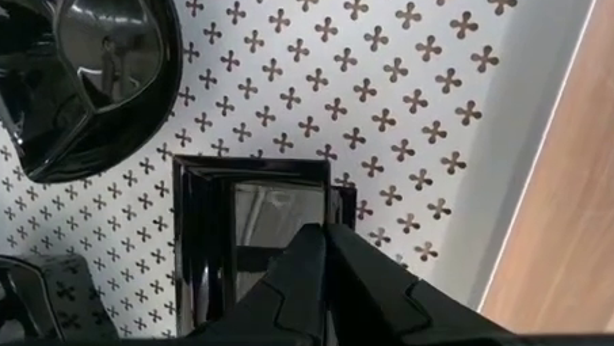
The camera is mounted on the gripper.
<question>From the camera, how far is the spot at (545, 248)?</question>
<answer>About 0.139 metres.</answer>
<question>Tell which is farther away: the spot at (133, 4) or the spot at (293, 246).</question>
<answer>The spot at (133, 4).</answer>
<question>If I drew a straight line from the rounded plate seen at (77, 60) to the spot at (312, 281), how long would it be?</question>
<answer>About 0.110 metres.</answer>
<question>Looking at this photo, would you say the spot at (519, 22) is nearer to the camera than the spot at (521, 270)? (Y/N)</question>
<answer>Y.</answer>
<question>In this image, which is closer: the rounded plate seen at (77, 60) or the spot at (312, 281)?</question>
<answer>The spot at (312, 281).</answer>
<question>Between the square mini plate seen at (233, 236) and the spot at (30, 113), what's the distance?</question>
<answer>About 0.082 metres.</answer>
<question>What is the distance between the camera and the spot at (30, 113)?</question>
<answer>About 0.145 metres.</answer>
